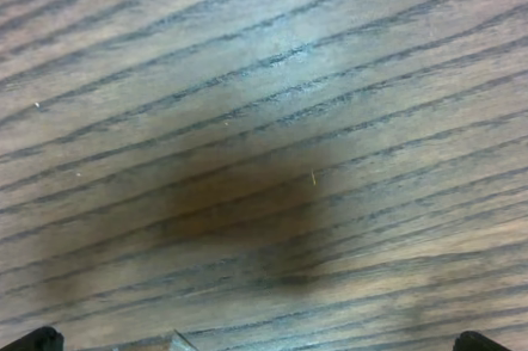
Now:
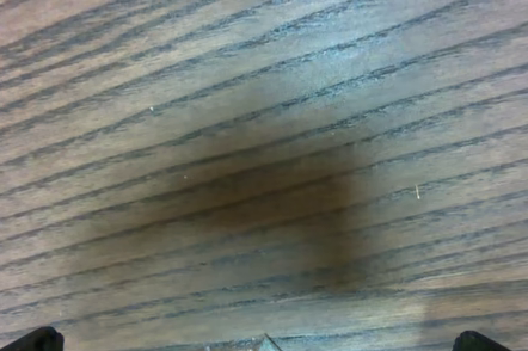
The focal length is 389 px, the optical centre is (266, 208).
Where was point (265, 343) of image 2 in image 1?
[175, 339]
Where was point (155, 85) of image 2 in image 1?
[40, 80]
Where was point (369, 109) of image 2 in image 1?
[260, 98]
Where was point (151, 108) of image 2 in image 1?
[36, 104]
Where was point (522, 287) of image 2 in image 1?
[418, 264]
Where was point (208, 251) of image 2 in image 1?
[108, 249]
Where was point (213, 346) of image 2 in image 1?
[121, 348]
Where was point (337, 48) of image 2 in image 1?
[224, 38]
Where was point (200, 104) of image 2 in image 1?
[88, 98]
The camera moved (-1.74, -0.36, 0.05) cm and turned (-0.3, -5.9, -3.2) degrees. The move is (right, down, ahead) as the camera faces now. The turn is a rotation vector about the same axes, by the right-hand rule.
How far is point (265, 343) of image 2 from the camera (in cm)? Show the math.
Same point in image 1: (175, 339)
Lens distortion: small
Without the rotation = (175, 339) rotated by (0.3, 5.9, 3.2) degrees = (210, 330)
Parallax in x = 210 - 265 = -55 px
Pixels from centre = 210 - 266 = -56 px
Depth = (focal length × move right - pixels from centre × move ahead) / parallax = (389 × (-1.74) - (-56) × 0.05) / (-55) = (-676.86 - (-2.8)) / (-55) = -674.06 / (-55) = 12.3 cm
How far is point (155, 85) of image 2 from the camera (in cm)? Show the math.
Same point in image 1: (40, 80)
Lens distortion: small
Without the rotation = (40, 80) rotated by (0.3, 5.9, 3.2) degrees = (97, 74)
Parallax in x = 97 - 155 = -58 px
Pixels from centre = 97 - 266 = -169 px
Depth = (focal length × move right - pixels from centre × move ahead) / parallax = (389 × (-1.74) - (-169) × 0.05) / (-58) = (-676.86 - (-8.45)) / (-58) = -668.41 / (-58) = 11.5 cm
